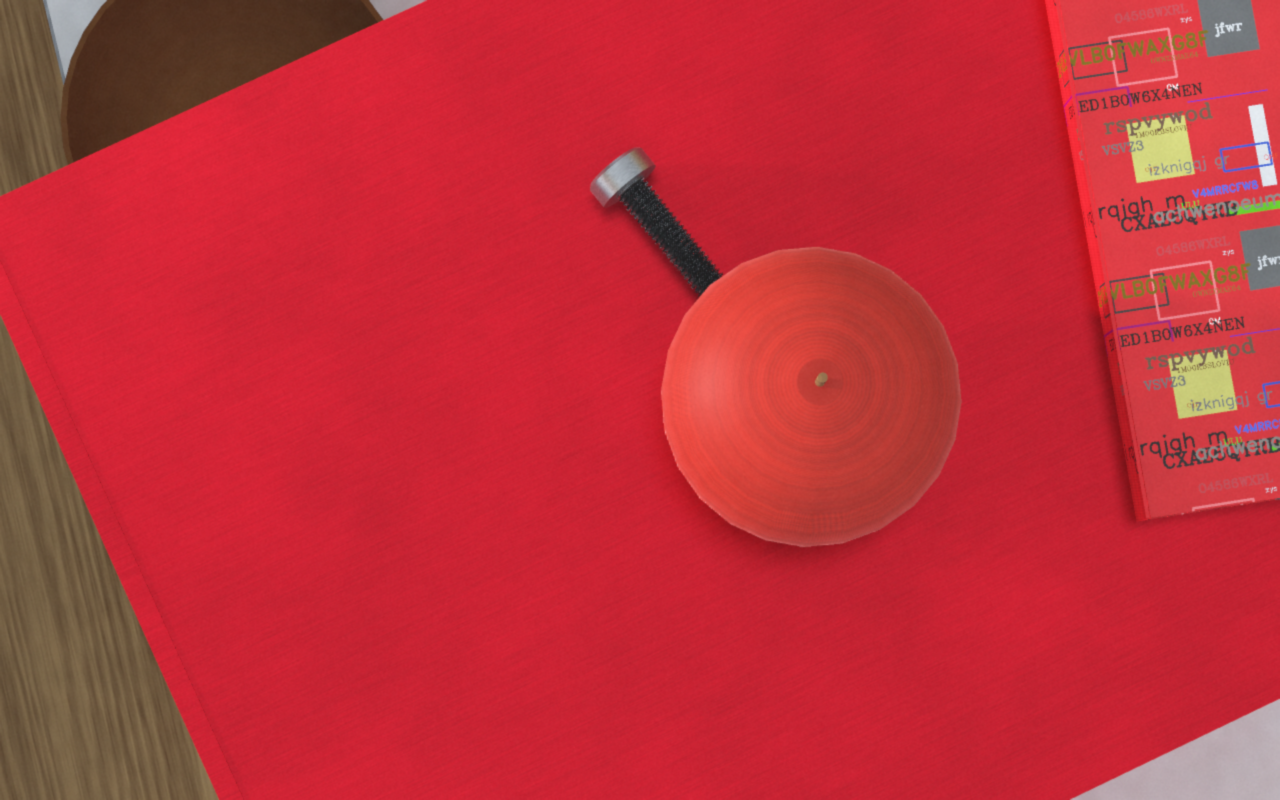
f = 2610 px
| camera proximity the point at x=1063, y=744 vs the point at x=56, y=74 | the point at x=1063, y=744 |
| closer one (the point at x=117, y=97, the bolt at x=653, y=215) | the bolt at x=653, y=215 |
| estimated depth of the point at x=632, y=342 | 0.75 m |
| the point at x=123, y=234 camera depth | 0.75 m |
